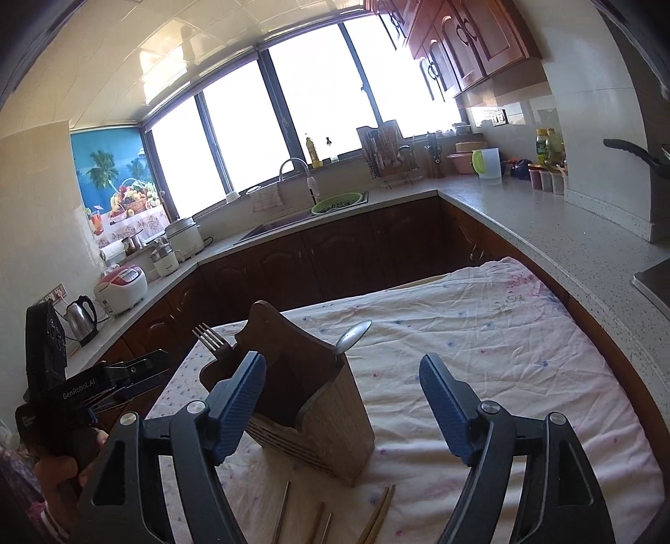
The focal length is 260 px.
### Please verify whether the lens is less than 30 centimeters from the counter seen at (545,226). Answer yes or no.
No.

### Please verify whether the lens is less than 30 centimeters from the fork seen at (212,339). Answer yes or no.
Yes.

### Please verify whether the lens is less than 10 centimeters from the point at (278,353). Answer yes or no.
No.

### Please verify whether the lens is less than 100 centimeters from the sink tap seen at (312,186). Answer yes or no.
No.

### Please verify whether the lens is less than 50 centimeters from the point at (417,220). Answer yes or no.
No.

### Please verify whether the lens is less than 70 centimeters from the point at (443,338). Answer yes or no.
Yes.

